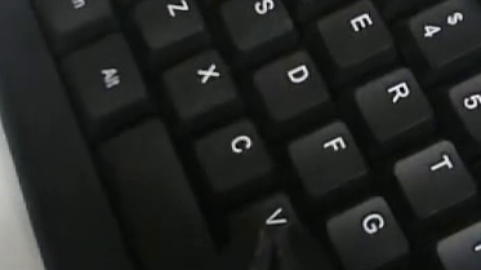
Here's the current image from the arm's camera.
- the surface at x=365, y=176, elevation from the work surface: 0.6 inches
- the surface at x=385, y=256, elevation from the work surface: 0.7 inches
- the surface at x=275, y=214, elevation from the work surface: 0.6 inches
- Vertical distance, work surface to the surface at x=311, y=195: 0.6 inches
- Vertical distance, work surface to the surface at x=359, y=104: 0.6 inches
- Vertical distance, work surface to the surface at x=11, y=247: 0.0 inches
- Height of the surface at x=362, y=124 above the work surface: 0.6 inches
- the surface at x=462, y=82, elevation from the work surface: 0.7 inches
